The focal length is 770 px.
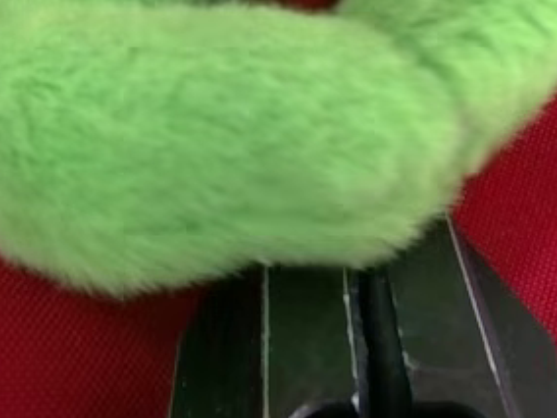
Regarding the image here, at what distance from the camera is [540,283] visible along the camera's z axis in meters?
0.08

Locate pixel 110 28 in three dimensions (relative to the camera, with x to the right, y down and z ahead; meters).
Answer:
(-0.014, -0.015, 0.062)

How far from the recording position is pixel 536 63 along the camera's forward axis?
0.200 feet

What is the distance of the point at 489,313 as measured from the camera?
65mm

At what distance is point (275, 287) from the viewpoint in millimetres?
64

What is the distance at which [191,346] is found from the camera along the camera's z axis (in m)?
0.07

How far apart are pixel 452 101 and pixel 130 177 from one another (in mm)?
25

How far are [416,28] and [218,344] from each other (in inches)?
1.18

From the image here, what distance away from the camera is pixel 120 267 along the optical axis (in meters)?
0.06

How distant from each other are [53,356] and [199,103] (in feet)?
0.11

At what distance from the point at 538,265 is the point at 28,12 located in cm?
5.7

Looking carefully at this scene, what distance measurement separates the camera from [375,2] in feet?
0.21

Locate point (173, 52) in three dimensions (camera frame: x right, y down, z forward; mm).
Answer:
(-8, -12, 59)

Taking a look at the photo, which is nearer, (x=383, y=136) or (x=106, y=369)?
(x=383, y=136)

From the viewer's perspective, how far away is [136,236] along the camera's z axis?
0.200ft
